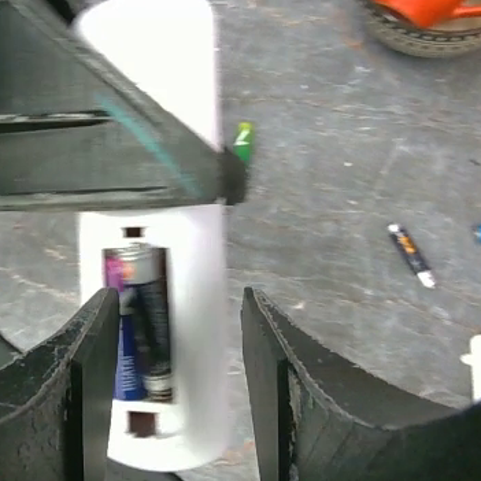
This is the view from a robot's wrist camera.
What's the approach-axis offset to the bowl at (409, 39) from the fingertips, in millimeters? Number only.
201

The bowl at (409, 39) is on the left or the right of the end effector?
right

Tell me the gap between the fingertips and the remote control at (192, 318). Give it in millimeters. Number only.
7

